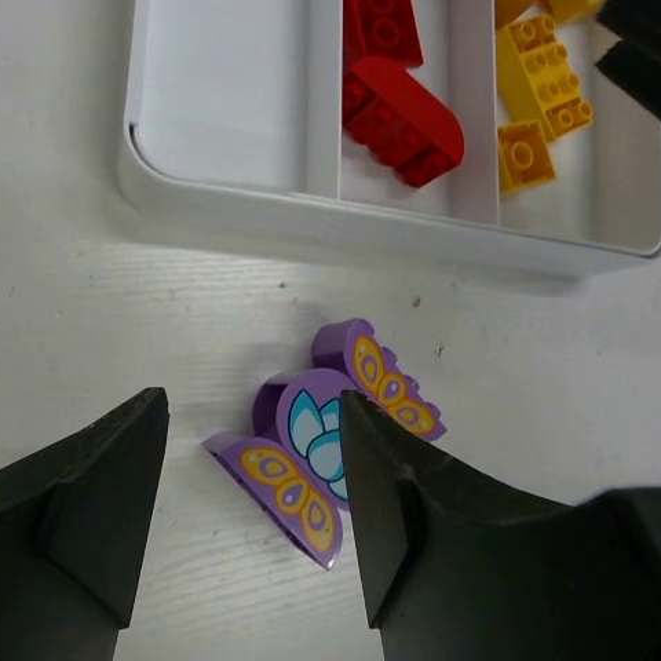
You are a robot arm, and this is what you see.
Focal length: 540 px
Q1. If this photo were rotated 90 degrees clockwise, would the purple lego at (346,347) end up below or above the yellow brick at (526,161)?
A1. above

Q2. If I want to set a napkin beside the yellow brick at (526,161) on the side away from the purple lego at (346,347), which side of the yellow brick at (526,161) is that in the image, left or right?
A2. right

Q3. Suppose the image is rotated 180 degrees. Which of the yellow brick at (526,161) or the purple lego at (346,347) would end up nearer the bottom edge?
A3. the yellow brick

